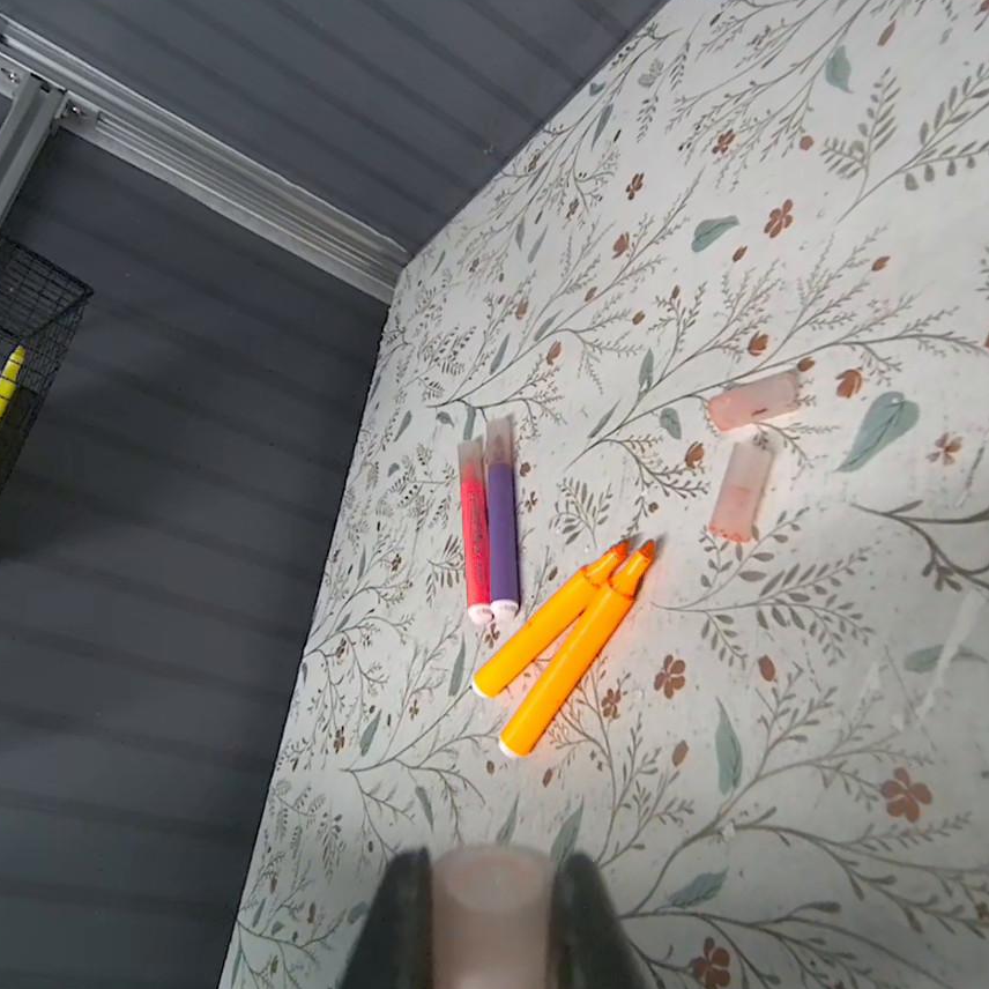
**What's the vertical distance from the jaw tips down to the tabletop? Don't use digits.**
seventeen centimetres

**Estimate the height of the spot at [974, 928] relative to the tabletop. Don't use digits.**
zero centimetres

